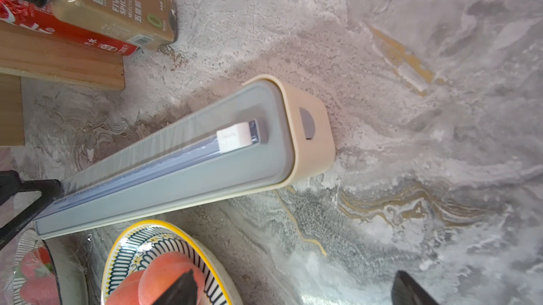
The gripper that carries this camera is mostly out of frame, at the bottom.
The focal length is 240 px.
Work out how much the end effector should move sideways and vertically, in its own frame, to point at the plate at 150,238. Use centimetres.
left 13.9; down 9.1
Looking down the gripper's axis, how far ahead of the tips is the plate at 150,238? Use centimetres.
11.1
